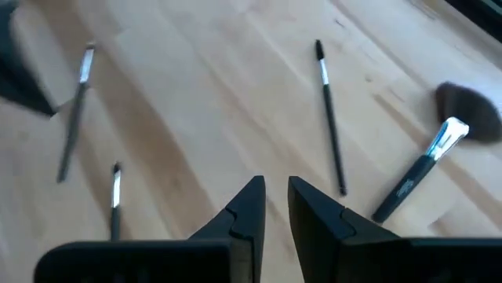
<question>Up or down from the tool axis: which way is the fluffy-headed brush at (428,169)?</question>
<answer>Down.</answer>
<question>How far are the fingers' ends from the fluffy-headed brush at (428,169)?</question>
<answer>16.2cm.</answer>
